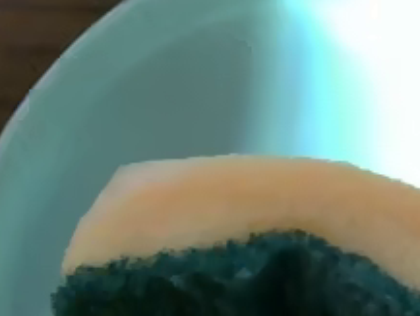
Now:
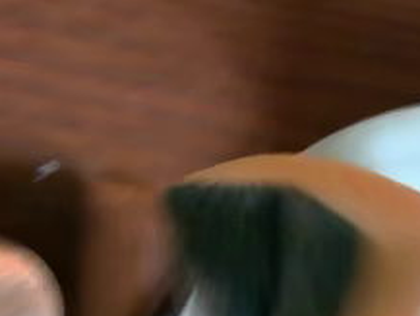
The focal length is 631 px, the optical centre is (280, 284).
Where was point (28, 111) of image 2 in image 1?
out of view
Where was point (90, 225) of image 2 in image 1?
out of view
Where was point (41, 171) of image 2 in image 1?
out of view
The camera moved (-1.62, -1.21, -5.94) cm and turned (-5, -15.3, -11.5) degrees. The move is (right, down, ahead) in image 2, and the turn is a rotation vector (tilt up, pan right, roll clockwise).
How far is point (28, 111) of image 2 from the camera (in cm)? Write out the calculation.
In image 1: out of view, so can't triangulate
Depth by eye ≈ 22.9 cm
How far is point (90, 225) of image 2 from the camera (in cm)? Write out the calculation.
In image 1: out of view, so can't triangulate
Depth by eye ≈ 23.5 cm
